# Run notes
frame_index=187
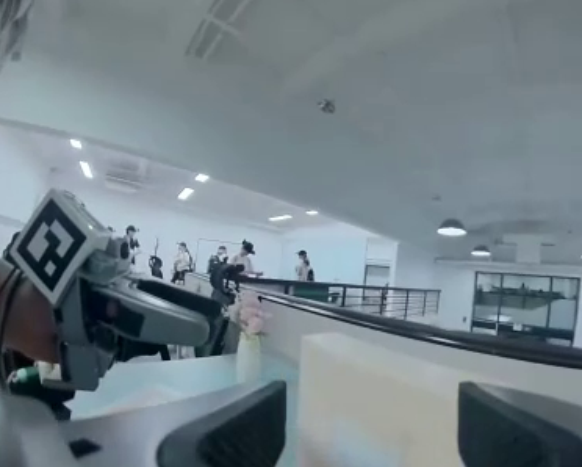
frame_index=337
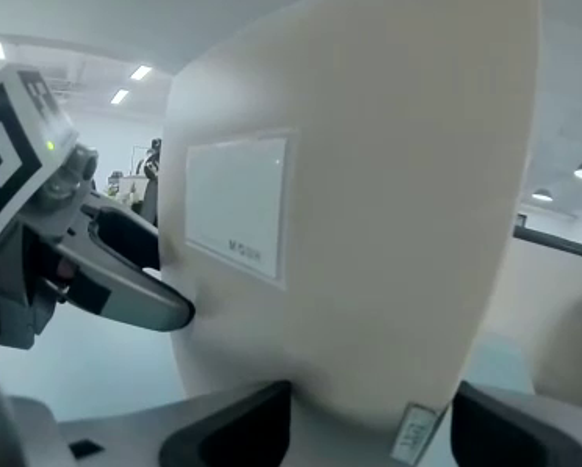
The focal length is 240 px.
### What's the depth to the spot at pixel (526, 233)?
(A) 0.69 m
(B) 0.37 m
B

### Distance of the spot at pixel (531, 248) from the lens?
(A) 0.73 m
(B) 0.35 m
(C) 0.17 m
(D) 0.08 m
B

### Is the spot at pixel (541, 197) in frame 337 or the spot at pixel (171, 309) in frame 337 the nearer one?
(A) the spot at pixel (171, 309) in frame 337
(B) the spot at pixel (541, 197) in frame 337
A

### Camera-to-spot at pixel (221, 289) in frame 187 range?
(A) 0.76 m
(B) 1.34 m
B

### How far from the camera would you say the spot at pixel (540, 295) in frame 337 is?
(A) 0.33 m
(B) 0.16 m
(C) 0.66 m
A

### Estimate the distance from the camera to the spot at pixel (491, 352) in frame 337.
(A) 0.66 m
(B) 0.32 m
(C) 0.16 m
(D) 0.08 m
B

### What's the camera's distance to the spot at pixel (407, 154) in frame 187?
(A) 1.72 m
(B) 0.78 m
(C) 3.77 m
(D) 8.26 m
C

